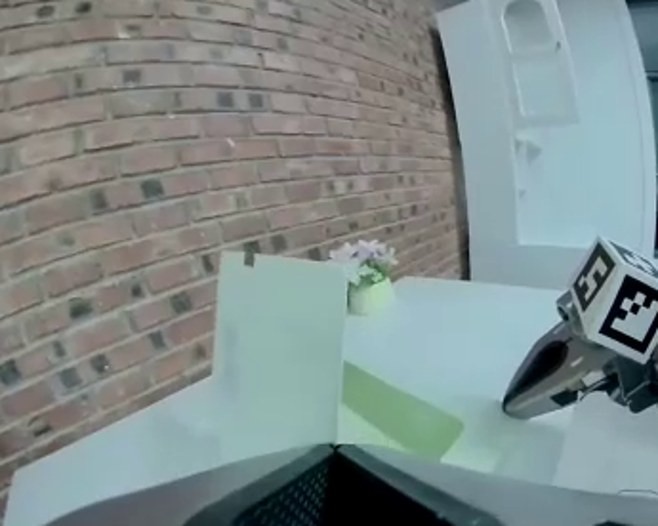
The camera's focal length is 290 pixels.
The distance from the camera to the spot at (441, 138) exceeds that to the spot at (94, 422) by 0.866 metres.
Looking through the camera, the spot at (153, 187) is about 0.516 metres away.
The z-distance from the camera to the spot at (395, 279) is 1.049 metres.
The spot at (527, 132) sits 1.090 metres from the camera.
